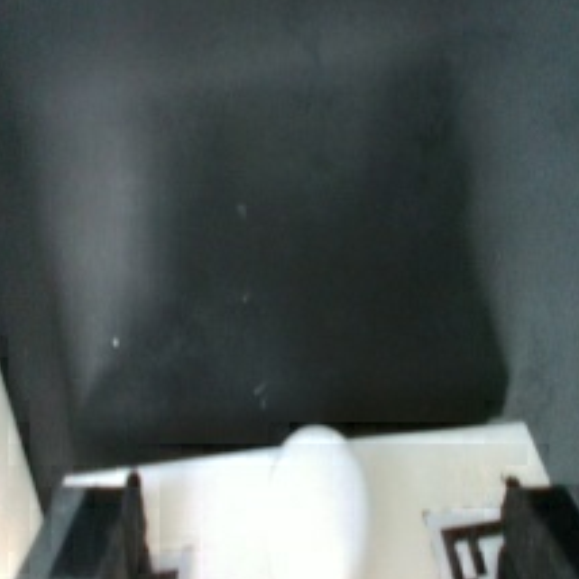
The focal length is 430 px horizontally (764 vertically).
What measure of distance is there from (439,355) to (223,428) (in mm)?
54

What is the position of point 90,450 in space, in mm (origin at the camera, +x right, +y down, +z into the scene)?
(-47, 22, 103)

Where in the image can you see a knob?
(315, 477)

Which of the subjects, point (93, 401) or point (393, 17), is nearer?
point (393, 17)

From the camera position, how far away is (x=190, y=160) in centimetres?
8.3

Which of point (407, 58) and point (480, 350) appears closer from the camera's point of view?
point (407, 58)

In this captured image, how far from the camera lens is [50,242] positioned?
8.6 cm

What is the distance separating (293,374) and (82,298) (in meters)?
0.047

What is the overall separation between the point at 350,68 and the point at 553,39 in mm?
40

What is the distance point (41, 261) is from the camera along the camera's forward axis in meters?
0.087

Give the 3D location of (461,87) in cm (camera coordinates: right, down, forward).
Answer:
(3.4, -2.2, 8.3)

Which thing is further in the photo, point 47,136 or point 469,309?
point 469,309

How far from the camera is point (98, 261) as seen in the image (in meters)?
0.088

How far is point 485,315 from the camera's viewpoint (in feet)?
0.333

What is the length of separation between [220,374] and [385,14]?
56 mm

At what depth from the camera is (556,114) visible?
3.43 inches

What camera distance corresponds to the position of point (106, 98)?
0.257ft

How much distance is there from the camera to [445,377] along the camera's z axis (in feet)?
0.349
